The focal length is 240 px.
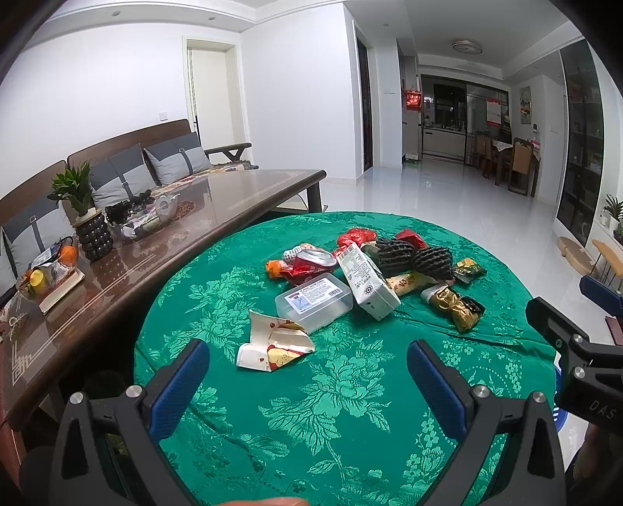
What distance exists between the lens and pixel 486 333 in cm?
24.0

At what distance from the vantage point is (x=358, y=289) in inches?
11.39

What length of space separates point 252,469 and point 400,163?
4.001 metres

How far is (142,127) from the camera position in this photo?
1.513 metres

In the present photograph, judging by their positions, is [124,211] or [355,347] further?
[124,211]

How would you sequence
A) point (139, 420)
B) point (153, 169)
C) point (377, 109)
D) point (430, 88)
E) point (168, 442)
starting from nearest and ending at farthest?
point (139, 420), point (168, 442), point (153, 169), point (377, 109), point (430, 88)

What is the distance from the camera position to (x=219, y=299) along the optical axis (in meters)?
0.360

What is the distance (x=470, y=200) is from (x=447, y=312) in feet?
8.342

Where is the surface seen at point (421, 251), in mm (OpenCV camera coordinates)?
(167, -27, 320)

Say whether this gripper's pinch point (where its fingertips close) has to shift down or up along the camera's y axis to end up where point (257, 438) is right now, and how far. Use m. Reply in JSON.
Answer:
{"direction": "down", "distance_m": 0.124}

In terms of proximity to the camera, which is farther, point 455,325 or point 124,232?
point 124,232

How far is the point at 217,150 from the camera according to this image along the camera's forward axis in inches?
76.89

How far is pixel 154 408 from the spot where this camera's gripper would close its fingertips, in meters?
0.090

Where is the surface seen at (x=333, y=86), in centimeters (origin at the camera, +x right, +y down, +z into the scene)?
(28.3, -194.9, 199.3)

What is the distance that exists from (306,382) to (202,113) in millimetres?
3039

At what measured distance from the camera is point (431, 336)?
262 mm

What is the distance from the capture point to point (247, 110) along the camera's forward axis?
251.9cm

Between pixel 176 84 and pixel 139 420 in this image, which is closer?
pixel 139 420

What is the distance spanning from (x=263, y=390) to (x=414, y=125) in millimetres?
4715

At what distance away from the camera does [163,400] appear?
2.44 inches

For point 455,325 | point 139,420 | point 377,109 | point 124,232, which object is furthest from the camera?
point 377,109

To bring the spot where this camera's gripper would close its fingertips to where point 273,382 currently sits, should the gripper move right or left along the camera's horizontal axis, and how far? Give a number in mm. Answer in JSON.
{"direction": "left", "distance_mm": 37}

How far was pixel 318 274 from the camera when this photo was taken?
0.340m

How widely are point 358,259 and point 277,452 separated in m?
0.256

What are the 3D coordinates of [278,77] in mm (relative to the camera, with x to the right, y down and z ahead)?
(-338, -2252, 2121)

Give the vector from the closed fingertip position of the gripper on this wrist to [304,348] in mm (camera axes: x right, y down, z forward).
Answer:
(-3, 55, 130)

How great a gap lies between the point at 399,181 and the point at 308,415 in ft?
9.675
